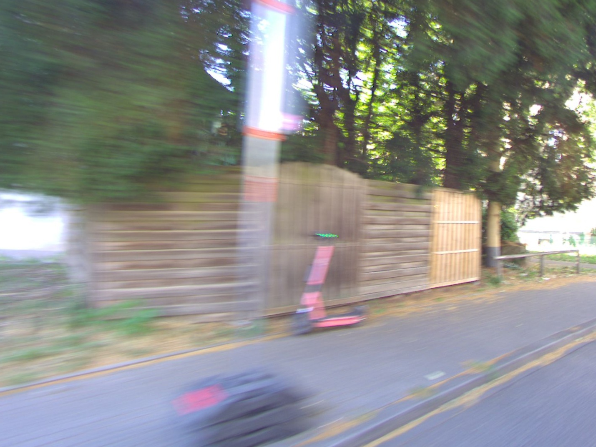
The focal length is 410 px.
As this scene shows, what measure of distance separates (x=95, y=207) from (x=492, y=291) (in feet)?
23.4

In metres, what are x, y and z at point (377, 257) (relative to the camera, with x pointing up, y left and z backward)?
(-0.51, -1.25, -6.39)

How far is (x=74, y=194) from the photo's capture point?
402cm

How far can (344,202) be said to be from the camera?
5.93 metres

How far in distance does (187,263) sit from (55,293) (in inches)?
100

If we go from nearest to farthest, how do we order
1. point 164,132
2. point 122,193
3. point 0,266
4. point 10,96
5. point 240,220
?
point 10,96, point 164,132, point 122,193, point 240,220, point 0,266

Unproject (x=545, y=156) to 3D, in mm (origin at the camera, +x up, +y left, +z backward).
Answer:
(1582, -6126, -9989)

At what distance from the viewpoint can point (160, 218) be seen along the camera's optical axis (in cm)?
481

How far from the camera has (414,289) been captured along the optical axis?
7.03 meters

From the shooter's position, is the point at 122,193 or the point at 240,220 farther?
the point at 240,220

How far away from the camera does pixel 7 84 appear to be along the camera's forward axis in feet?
11.7

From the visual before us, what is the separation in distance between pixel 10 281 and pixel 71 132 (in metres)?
4.39

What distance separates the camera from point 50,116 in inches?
155

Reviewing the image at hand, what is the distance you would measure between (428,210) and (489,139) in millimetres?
2723

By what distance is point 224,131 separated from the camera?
4.44 m

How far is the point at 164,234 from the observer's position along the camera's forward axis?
4.81m

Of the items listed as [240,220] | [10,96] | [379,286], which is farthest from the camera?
[379,286]

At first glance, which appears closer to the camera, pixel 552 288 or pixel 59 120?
pixel 59 120

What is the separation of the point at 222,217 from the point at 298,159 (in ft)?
4.15

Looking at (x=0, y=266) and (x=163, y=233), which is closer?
(x=163, y=233)

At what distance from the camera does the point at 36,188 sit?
3545 millimetres

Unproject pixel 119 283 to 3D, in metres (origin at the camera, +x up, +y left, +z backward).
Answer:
(-0.65, 2.00, -4.75)

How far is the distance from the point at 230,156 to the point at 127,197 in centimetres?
122
